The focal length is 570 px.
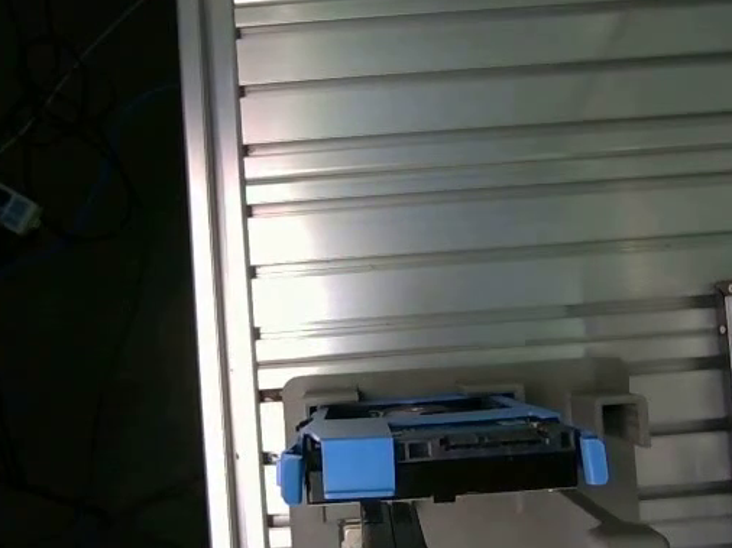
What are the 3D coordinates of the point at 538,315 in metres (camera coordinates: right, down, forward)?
(0.111, 0.027, 0.370)

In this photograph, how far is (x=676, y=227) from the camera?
0.378 metres

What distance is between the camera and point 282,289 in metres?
0.368

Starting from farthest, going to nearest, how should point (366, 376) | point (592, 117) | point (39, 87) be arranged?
point (39, 87), point (592, 117), point (366, 376)

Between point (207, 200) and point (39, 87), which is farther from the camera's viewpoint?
point (39, 87)

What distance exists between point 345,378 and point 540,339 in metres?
0.128

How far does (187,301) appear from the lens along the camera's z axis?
46.89 inches

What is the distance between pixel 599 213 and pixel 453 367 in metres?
0.139

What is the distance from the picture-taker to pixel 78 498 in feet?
3.755

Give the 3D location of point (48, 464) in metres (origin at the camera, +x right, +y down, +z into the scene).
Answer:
(-0.663, 0.398, 1.147)

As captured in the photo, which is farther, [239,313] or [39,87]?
[39,87]

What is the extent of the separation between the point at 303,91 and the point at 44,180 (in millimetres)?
1044

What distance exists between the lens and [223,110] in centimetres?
37.8

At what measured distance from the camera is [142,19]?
125.0cm

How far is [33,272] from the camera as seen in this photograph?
1.182 metres

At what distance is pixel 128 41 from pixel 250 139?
105.6 centimetres

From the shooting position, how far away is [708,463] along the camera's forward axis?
1.189 feet

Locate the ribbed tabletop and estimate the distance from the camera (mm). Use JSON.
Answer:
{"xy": [467, 169], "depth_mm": 379}
